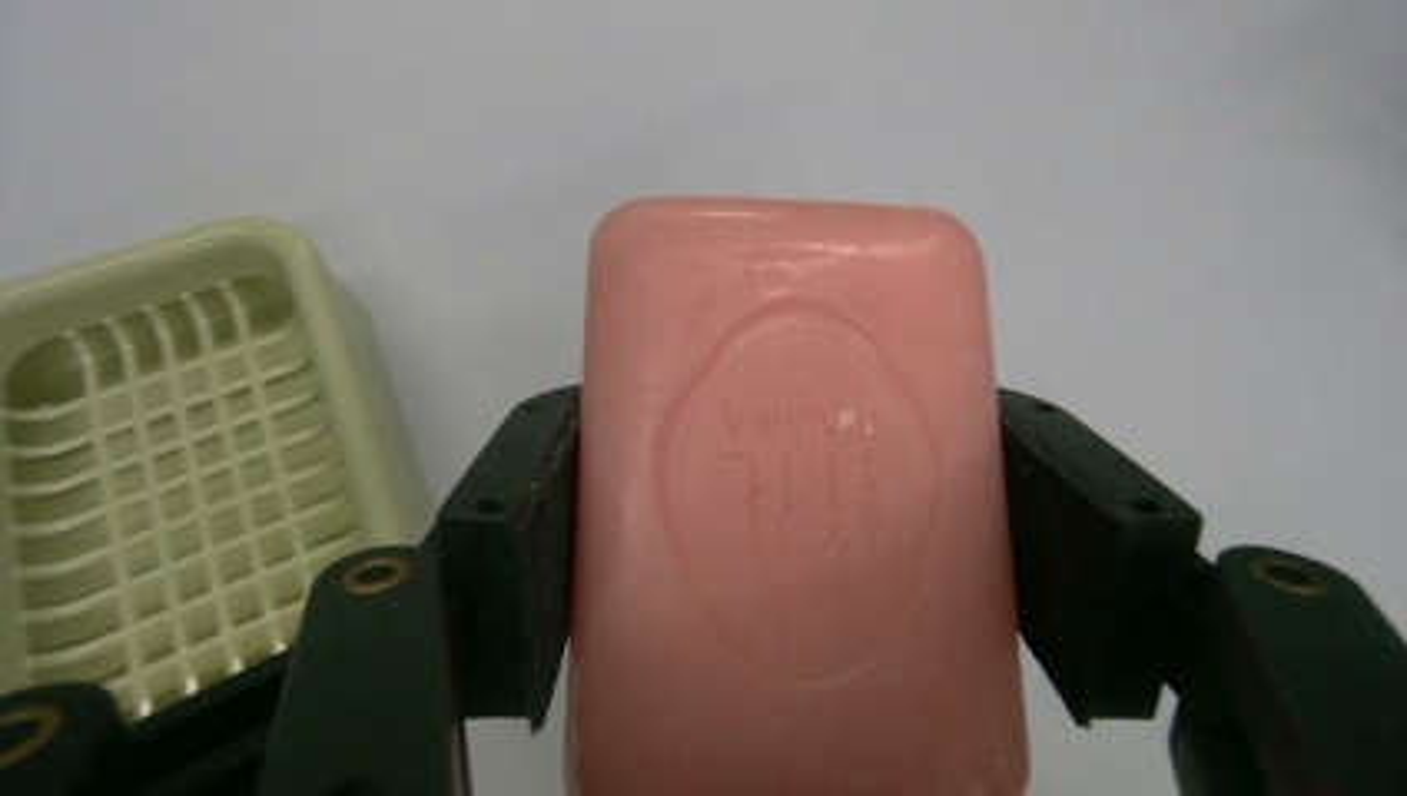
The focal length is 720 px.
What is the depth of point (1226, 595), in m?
0.06
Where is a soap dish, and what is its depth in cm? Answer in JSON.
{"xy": [207, 469], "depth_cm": 16.5}
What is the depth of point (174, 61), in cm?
23.7
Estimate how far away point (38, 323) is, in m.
0.17
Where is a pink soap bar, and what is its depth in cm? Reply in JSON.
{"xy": [794, 621], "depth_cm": 7.7}
